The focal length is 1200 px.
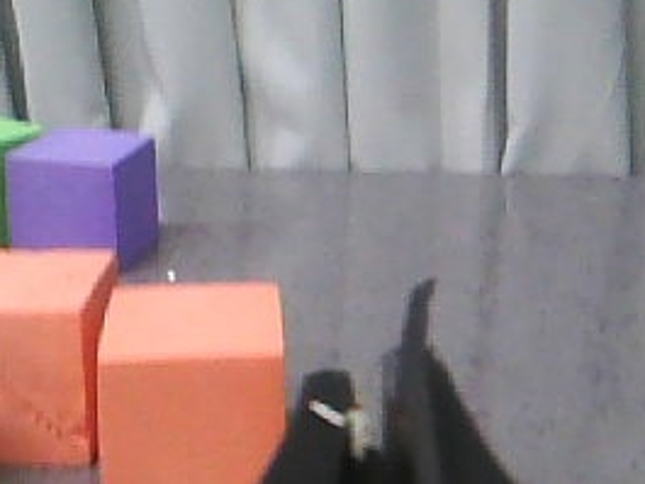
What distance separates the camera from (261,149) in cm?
82.1

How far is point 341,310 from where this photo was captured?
58.9cm

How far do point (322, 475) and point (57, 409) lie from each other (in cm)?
36.7

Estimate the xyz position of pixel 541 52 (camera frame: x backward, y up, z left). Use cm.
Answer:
(-77.2, 12.4, -14.3)

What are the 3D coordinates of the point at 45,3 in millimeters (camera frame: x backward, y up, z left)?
(-779, 156, 181)

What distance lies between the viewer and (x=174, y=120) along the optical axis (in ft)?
2.649

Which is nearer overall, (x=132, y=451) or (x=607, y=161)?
(x=132, y=451)

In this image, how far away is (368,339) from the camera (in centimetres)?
55.5

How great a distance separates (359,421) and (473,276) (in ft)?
1.742

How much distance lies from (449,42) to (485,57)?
26 millimetres

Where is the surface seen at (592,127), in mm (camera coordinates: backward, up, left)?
(-795, 76, -181)

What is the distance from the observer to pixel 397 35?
77.8 centimetres

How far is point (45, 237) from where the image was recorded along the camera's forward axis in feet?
2.065

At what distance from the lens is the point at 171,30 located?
0.783 metres

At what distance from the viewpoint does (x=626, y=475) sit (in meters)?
0.443

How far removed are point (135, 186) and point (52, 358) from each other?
8.30 inches

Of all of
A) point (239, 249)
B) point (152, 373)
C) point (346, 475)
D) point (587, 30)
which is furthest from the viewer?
point (587, 30)

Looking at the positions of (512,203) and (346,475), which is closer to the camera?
(346,475)

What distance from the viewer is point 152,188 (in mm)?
663

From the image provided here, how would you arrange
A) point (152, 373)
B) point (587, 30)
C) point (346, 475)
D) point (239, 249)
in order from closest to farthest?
1. point (346, 475)
2. point (152, 373)
3. point (239, 249)
4. point (587, 30)

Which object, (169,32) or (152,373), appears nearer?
(152,373)

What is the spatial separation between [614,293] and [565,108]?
21.7cm
